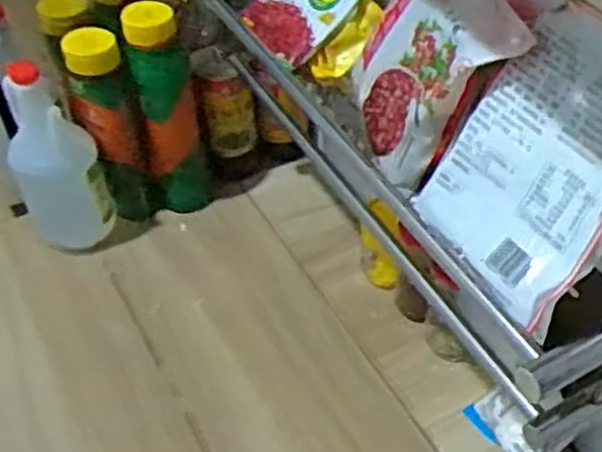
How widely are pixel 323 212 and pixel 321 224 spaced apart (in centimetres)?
1.7

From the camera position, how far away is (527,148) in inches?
21.07

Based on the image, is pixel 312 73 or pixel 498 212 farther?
pixel 312 73

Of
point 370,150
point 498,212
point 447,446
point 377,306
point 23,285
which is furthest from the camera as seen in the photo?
point 23,285

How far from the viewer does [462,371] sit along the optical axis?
2.621ft

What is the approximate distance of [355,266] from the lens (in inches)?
35.93

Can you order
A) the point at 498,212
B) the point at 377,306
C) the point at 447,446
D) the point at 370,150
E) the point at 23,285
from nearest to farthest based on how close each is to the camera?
1. the point at 498,212
2. the point at 370,150
3. the point at 447,446
4. the point at 377,306
5. the point at 23,285

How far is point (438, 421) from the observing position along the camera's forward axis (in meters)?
0.776

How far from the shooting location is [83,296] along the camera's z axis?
912mm

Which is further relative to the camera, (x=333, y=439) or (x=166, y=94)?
(x=166, y=94)

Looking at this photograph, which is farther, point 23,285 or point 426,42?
point 23,285

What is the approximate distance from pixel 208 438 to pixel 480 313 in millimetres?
347

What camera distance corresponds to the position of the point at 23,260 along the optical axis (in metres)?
0.991

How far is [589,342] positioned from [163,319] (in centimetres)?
52.3

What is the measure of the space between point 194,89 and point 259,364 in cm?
32.0

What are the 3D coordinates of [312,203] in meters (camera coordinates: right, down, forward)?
(0.016, -0.026, 0.983)

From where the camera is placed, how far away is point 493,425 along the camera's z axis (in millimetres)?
721

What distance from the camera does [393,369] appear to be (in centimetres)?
82.7

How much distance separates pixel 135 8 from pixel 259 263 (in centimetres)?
29.7

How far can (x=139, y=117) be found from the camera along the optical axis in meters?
0.929

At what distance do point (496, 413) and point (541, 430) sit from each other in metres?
0.187

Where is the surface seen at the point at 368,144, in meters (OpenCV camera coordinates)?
(0.055, -0.065, 0.642)

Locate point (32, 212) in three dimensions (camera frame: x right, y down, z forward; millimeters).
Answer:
(-297, -12, 971)
